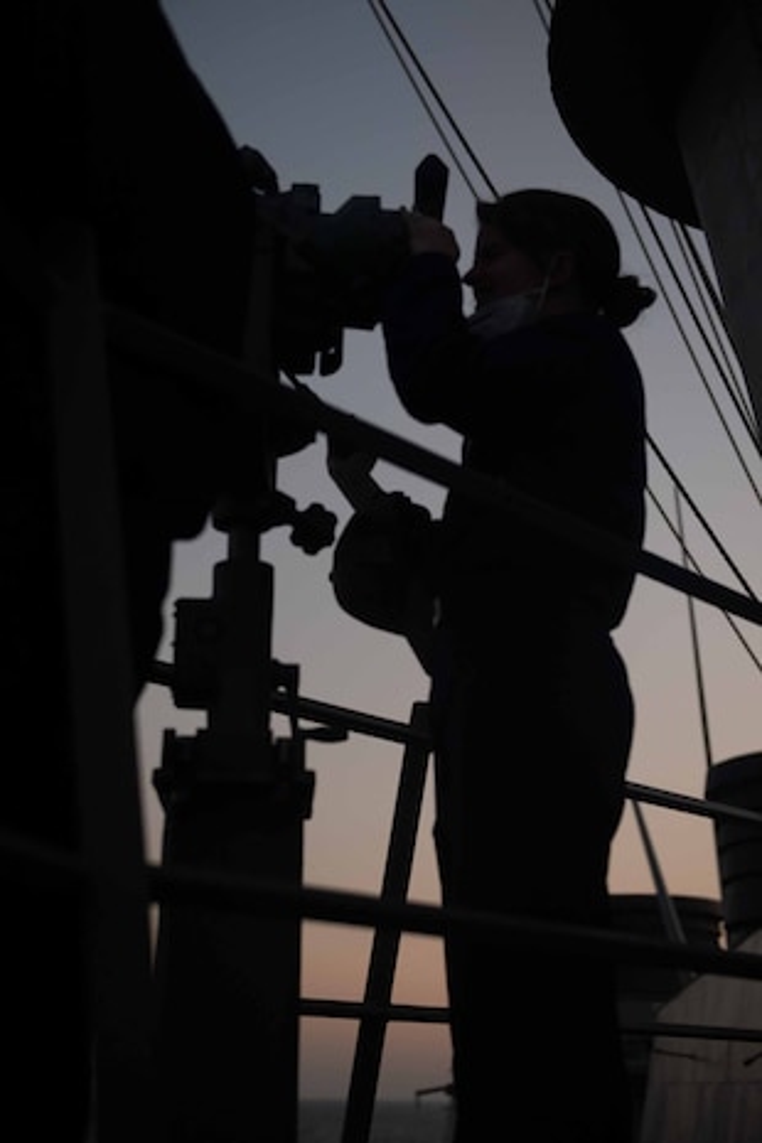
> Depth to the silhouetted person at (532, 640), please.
About 2.40m.
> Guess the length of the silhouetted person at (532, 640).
I'd say 1.35m.
